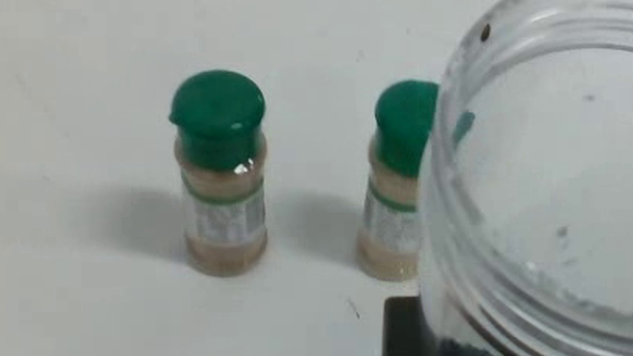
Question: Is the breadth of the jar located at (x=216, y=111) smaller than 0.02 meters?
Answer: No.

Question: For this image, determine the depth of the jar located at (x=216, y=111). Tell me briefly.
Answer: Looking through the camera, the jar located at (x=216, y=111) is about 0.367 meters away.

